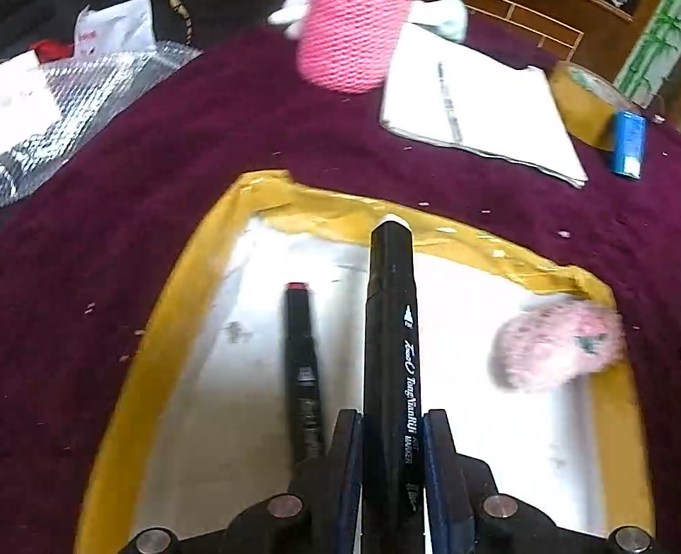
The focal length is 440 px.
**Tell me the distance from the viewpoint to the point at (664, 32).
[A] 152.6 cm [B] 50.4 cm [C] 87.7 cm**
C

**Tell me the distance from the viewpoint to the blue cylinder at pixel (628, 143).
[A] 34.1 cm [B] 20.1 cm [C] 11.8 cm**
A

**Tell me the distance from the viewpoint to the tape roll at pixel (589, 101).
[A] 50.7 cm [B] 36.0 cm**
B

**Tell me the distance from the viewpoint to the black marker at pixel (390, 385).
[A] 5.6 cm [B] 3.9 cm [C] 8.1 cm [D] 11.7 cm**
D

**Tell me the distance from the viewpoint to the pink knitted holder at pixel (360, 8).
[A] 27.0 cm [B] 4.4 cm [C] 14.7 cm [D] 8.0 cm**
A

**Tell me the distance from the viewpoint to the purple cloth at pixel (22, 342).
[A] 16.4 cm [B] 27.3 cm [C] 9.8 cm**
A

